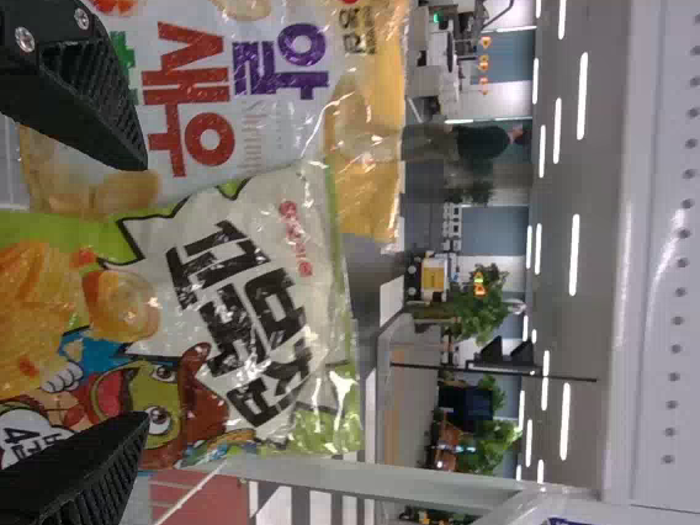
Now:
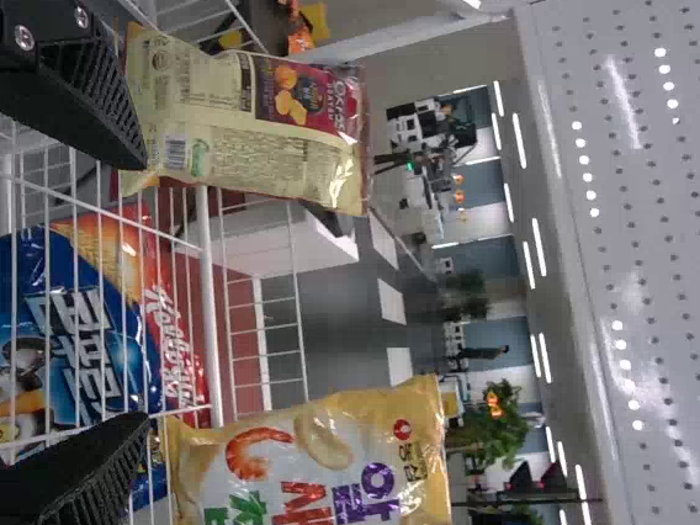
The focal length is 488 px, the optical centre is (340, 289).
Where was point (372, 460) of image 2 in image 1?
[299, 20]
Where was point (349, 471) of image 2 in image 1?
[261, 25]
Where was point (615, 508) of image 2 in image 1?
[636, 112]
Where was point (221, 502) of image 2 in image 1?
hidden
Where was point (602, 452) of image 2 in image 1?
[636, 29]
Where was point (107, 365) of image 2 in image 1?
out of view
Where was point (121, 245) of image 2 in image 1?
out of view
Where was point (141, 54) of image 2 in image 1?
out of view
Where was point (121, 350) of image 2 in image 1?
out of view
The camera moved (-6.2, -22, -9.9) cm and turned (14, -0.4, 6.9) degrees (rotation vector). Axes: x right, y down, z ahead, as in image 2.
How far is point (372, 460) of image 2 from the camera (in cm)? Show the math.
Match in image 1: (299, 20)
Lens distortion: small
Corrected for the turn = (299, 20) rotated by (-14, 0.4, -6.9) degrees = (284, 165)
Parallax in y = 165 - 460 = -295 px
Pixels from centre = 165 - 289 = -124 px
Depth = (focal length * move down - pixels from centre * move ahead) / parallax = (488 * (-22) - (-124) * (-9.9)) / (-295) = (-10736 - 1227.6) / (-295) = -11963.6 / (-295) = 40.6 cm
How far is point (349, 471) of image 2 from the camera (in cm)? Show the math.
Match in image 1: (261, 25)
Lens distortion: small
Corrected for the turn = (261, 25) rotated by (-14, 0.4, -6.9) degrees = (250, 173)
Parallax in y = 173 - 471 = -298 px
Pixels from centre = 173 - 289 = -116 px
Depth = (focal length * move down - pixels from centre * move ahead) / parallax = (488 * (-22) - (-116) * (-9.9)) / (-298) = (-10736 - 1148.4) / (-298) = -11884.4 / (-298) = 39.9 cm
